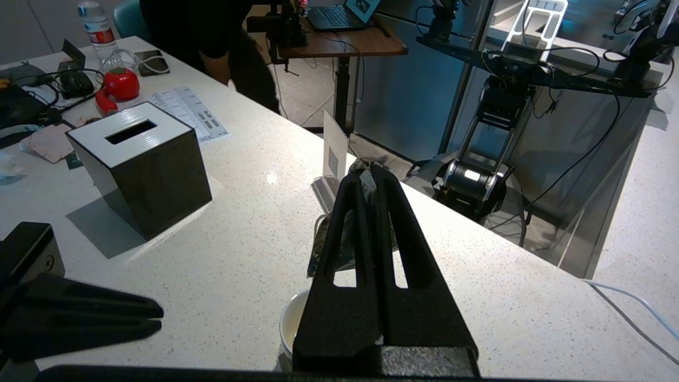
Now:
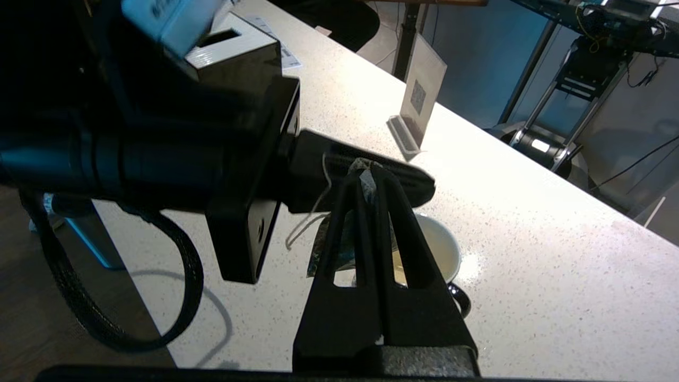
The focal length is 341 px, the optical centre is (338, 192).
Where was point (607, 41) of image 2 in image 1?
[511, 80]
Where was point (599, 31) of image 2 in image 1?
[503, 72]
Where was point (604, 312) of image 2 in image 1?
[510, 349]
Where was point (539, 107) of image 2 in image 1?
[467, 139]
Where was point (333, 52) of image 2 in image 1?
[261, 117]
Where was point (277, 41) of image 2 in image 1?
[192, 129]
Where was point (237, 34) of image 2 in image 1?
[153, 124]
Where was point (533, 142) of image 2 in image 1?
[466, 172]
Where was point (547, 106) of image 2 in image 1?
[476, 137]
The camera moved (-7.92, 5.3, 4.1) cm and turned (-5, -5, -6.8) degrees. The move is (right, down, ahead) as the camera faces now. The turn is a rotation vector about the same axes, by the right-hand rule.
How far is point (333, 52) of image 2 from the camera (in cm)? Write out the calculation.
In image 1: (261, 117)
Lens distortion: small
Corrected for the turn = (261, 117) rotated by (5, 5, 6.8) degrees = (301, 80)
Shift in x = 301 − 333 = -32 px
Pixels from centre = 301 − 338 = -37 px
Depth = (focal length × move right − pixels from centre × move ahead) ÷ shift = (341 × (-7.92) − (-37) × 4.1) ÷ (-32) = (-2700.72 − (-151.7)) ÷ (-32) = -2549.02 ÷ (-32) = 79.7 cm
